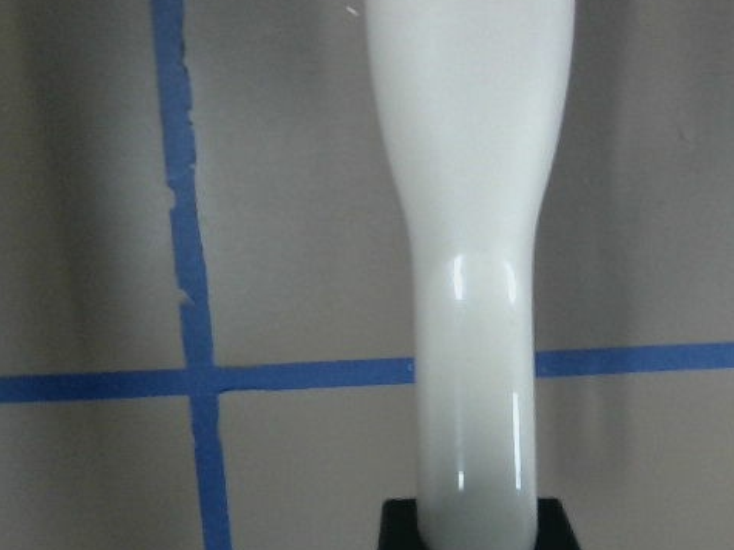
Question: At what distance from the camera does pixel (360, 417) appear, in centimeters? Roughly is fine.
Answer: Looks like 25 cm.

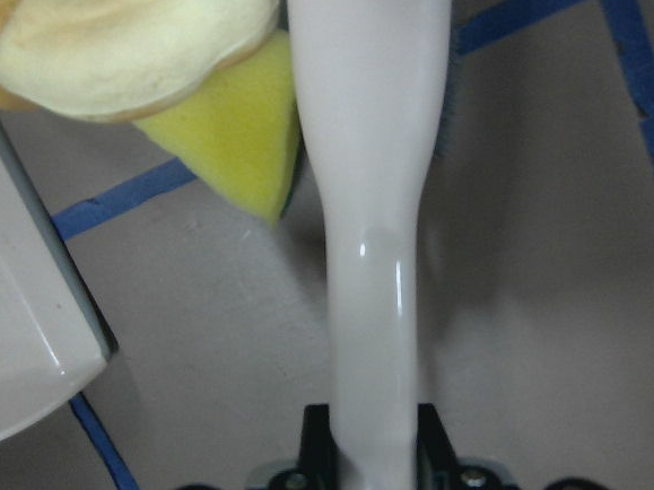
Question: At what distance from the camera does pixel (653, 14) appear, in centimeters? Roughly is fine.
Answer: Looks like 16 cm.

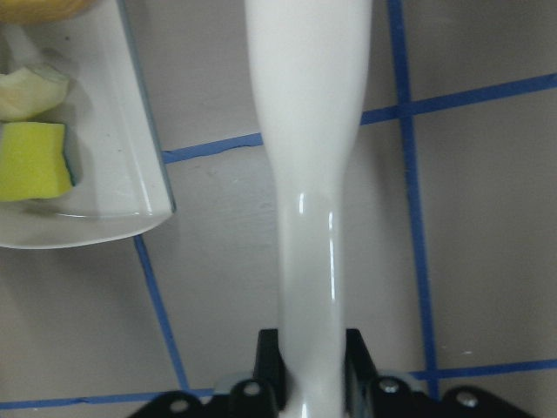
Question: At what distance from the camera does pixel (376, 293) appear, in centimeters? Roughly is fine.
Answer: Looks like 34 cm.

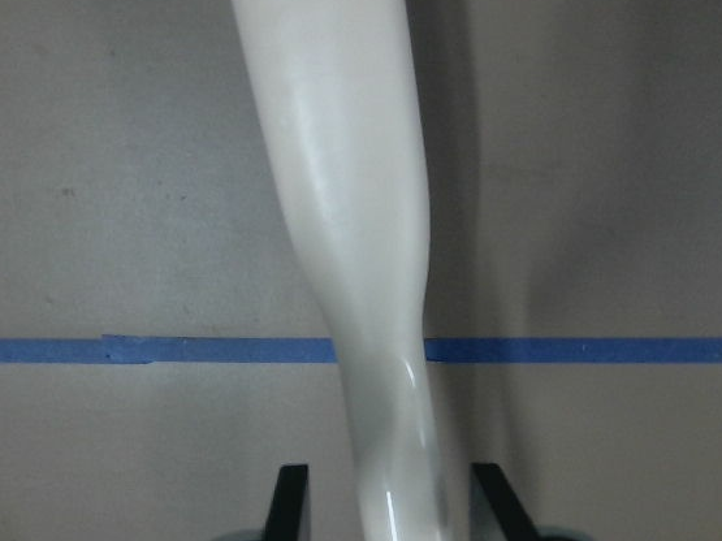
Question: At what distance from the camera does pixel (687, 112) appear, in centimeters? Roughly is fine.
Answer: Looks like 20 cm.

